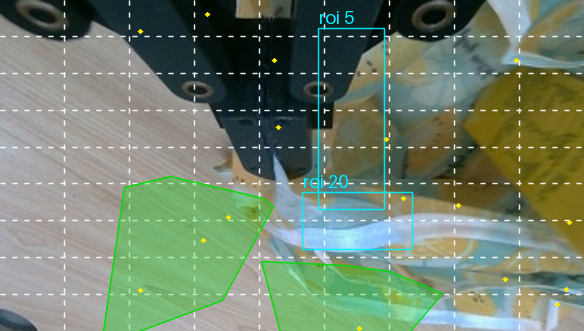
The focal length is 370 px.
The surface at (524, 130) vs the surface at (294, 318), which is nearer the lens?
surface at (524, 130)
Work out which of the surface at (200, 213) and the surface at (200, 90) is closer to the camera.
surface at (200, 90)
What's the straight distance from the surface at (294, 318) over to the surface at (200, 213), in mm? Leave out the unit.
107
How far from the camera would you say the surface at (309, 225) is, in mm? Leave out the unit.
107
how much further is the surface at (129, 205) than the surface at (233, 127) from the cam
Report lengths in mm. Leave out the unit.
130
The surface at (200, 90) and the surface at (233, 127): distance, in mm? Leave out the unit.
12
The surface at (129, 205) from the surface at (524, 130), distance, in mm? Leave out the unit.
201
